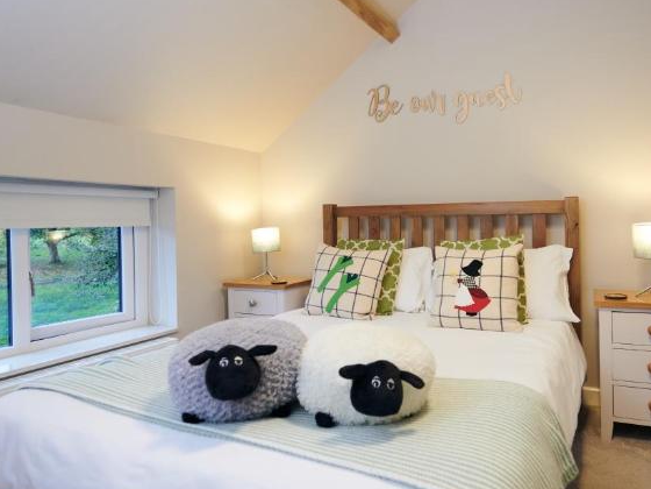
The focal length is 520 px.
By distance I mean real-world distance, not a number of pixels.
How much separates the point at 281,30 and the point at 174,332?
181 centimetres

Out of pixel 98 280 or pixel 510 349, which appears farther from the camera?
pixel 98 280

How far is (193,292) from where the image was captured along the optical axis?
3284mm

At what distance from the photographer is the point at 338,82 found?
3.45 metres

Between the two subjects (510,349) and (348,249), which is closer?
(510,349)

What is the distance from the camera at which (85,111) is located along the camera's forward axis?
2.63 m

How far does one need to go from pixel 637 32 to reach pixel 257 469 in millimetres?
2770

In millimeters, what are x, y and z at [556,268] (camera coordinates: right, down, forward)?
(1157, 120, 2486)

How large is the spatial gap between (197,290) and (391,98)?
169 centimetres

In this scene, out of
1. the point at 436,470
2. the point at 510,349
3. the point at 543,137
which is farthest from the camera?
the point at 543,137

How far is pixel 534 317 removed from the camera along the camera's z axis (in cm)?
243

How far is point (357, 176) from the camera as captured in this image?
3382 millimetres

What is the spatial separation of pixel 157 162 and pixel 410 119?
149cm

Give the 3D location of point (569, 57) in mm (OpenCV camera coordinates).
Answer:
(1326, -1008, 2729)

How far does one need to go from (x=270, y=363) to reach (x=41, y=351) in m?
1.87

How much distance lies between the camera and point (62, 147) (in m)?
2.57

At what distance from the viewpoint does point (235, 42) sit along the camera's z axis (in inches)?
110

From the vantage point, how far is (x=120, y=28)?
2.36 metres

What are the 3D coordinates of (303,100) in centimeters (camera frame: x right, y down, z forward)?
(-12, -94, 351)

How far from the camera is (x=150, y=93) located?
2.77 metres

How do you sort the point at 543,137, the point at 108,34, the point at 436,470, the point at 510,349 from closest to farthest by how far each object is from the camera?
the point at 436,470 < the point at 510,349 < the point at 108,34 < the point at 543,137

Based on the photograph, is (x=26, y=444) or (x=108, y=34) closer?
(x=26, y=444)

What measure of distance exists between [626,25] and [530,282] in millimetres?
1431
